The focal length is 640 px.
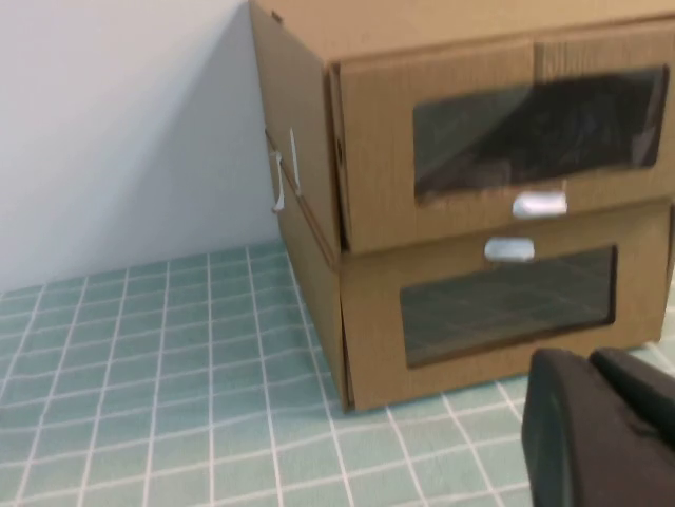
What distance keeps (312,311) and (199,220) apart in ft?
0.829

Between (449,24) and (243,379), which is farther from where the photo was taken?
(243,379)

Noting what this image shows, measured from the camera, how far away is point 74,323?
2.270 feet

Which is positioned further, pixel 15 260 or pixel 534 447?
pixel 15 260

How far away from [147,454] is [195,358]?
12.2 cm

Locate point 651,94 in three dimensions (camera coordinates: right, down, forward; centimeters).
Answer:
(21.0, -11.2, 43.5)

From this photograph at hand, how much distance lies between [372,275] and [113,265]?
45.4 cm

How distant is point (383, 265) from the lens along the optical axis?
1.526 feet

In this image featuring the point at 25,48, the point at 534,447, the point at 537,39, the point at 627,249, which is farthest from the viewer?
the point at 25,48

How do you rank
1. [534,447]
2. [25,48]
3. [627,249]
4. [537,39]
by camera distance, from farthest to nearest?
[25,48], [627,249], [537,39], [534,447]

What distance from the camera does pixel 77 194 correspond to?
2.477ft

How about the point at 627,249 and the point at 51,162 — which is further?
the point at 51,162

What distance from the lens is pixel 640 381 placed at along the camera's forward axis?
10.1 cm

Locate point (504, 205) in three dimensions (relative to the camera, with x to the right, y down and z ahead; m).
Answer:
(0.116, -0.039, 0.451)

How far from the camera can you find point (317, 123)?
43.7cm

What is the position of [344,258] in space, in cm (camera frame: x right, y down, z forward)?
(0.4, -0.2, 45.3)

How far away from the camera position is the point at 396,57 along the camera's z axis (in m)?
0.388

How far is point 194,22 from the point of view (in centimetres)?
70.1

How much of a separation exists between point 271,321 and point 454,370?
0.214 meters

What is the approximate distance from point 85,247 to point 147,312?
0.487 ft

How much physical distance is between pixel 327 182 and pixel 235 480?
230 mm

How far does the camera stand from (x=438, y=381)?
20.62 inches

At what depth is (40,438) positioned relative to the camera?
53.7 cm
